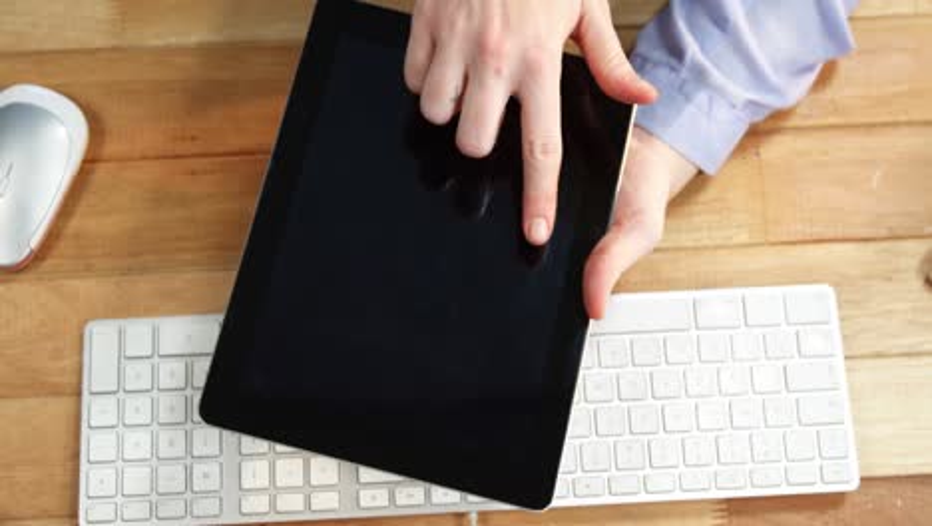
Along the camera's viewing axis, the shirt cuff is 0.783 m out.
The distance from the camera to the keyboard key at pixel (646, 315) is 0.775 m.
